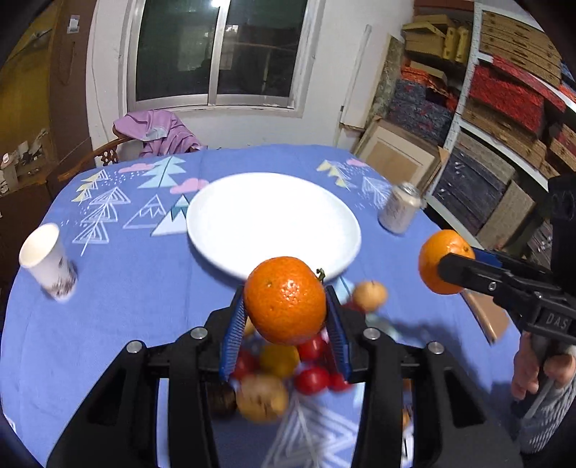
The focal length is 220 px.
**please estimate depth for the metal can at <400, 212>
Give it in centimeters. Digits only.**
36.7

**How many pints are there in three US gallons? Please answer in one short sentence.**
There are 24 US pints in three US gallons.

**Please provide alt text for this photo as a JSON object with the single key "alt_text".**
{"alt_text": "A black gripper in front of a table with a patterned cloth, a round plate and assorted fruit, with a window and shelves in the background."}

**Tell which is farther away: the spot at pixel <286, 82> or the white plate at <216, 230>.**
spot at pixel <286, 82>

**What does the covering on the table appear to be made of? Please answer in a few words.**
Printed fabric.

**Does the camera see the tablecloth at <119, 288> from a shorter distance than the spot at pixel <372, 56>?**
Yes.

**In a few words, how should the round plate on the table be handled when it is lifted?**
Grip the rim gently and keep it level.

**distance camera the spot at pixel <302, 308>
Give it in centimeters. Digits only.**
9.4

